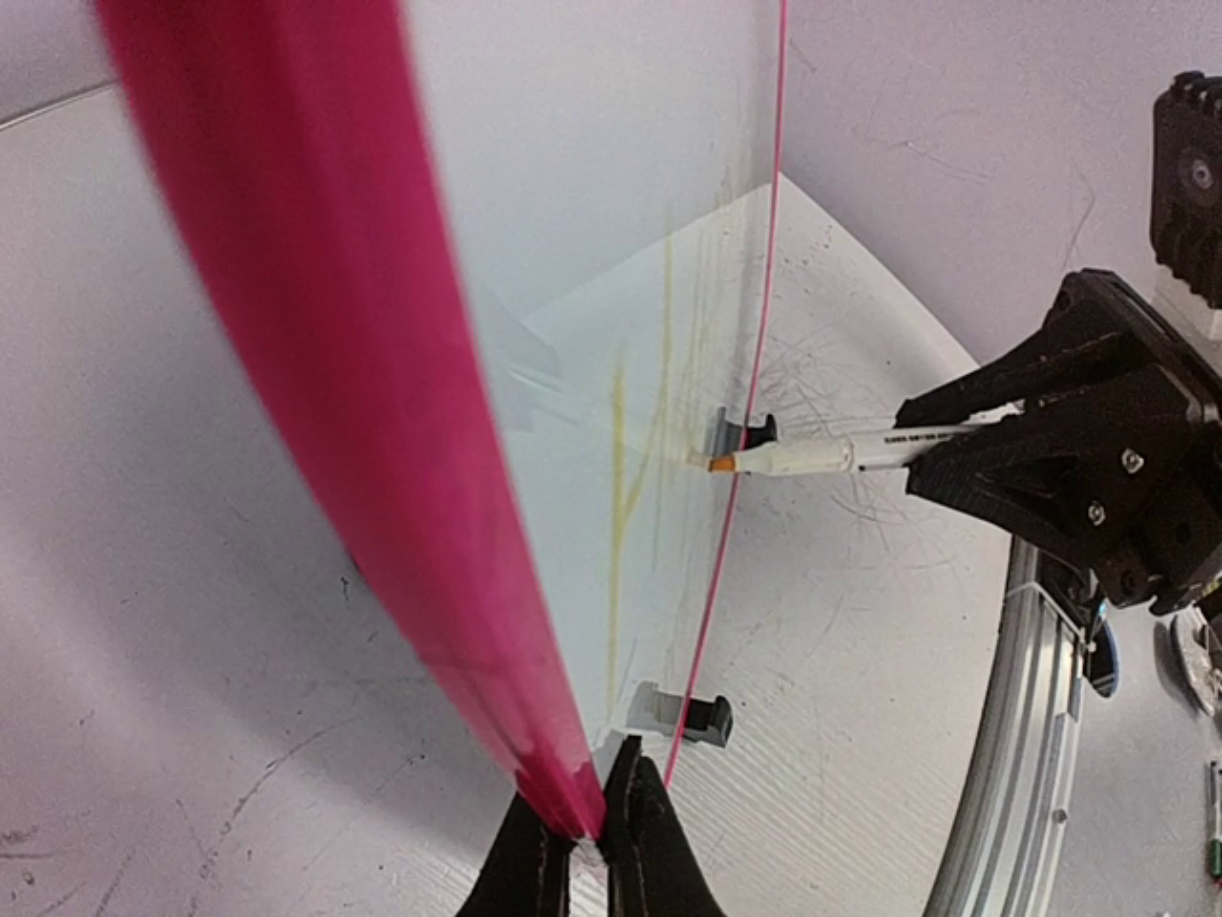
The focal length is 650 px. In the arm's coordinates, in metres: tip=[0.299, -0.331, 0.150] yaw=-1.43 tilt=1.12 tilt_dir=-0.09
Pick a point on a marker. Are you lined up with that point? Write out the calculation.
Marker: at (875, 449)
Going straight down, the gripper lands at: (422, 813)
Gap right in the image ≈ 0.076 m
Gap up in the image ≈ 0.079 m
Image right, in the arm's axes = (cos(yaw), sin(yaw)) = (cos(-1.43), sin(-1.43)) = (0.140, -0.990)
Image up, in the arm's axes = (-sin(yaw), cos(yaw)) = (0.990, 0.140)
Move = gap right · image right + gap up · image up = 0.076 · (0.140, -0.990) + 0.079 · (0.990, 0.140) = (0.089, -0.064) m
Goal = tip + move = (0.299, -0.331) + (0.089, -0.064) = (0.388, -0.395) m
Length of the move = √(0.089² + (-0.064)²) = 0.110 m
Lined up (within 0.02 m)? 0.110 ≥ 0.02, so no
